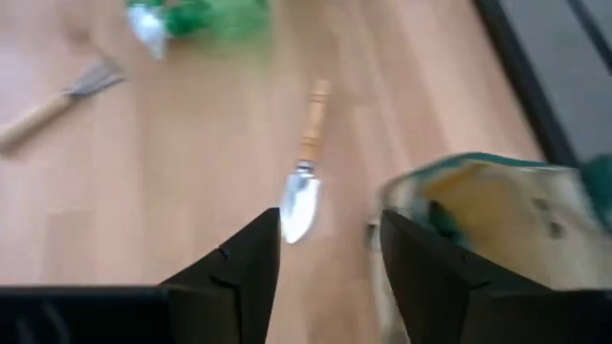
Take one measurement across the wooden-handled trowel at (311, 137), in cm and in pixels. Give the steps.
Actual span: about 18.6 cm
Edges: (290, 243), (323, 80)
Span in the image = sqrt((323 - 290)^2 + (243 - 80)^2) = 166 px
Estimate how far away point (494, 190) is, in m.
0.19
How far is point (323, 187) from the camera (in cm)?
32.1
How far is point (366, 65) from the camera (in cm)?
36.5
